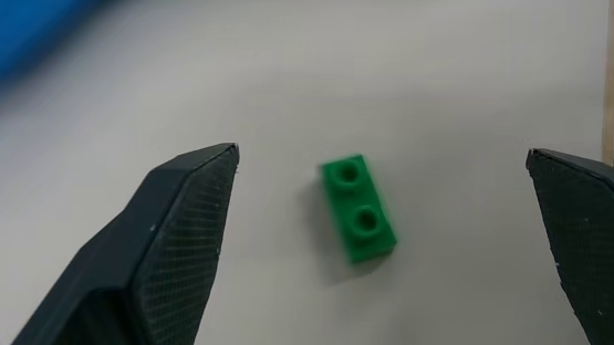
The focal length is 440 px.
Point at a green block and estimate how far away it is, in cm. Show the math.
Location: (362, 223)
Edge pixels: (337, 161), (376, 256)
Span in pixels = sqrt((376 - 337)^2 + (256 - 161)^2) = 103 px
Physical span: about 3.2 cm
Depth = focal length * physical span / span in pixels = 440 * 3.2 / 103 = 13.7 cm
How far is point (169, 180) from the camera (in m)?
0.072
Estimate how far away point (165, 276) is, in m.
0.063
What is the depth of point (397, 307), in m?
0.122
